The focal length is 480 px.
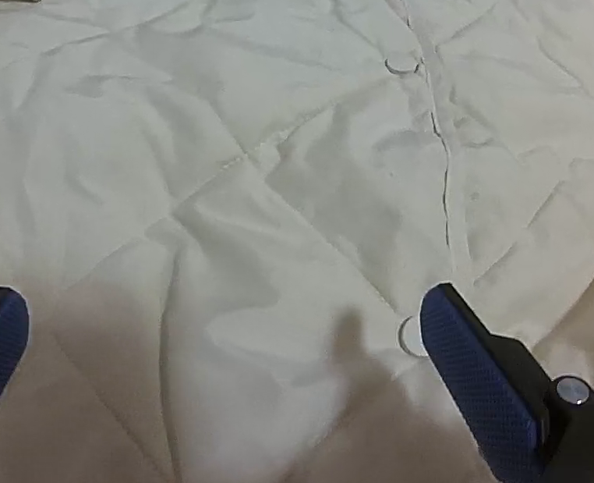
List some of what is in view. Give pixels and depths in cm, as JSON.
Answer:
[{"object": "cream quilted jacket", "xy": [189, 120], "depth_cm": 17.2}]

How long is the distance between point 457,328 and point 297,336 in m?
0.060

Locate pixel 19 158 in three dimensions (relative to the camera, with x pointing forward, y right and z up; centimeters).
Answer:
(15.6, -10.3, 2.8)

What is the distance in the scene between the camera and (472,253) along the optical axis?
173mm

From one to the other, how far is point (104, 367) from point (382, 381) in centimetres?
8.7

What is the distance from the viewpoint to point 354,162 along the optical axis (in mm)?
175

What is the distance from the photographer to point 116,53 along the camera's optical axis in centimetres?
18.1

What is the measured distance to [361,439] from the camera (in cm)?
14.0

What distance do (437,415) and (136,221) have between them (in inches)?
4.76

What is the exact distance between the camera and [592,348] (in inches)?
5.87

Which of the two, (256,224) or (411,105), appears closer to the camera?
(256,224)

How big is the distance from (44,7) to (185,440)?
0.205m

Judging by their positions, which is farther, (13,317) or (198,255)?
(198,255)

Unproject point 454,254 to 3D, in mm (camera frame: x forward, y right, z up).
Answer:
(169, 57, -6)

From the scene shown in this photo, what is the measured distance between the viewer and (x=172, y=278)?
0.505ft

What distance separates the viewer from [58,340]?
14.0 centimetres

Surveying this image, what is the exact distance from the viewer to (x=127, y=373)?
13.9cm
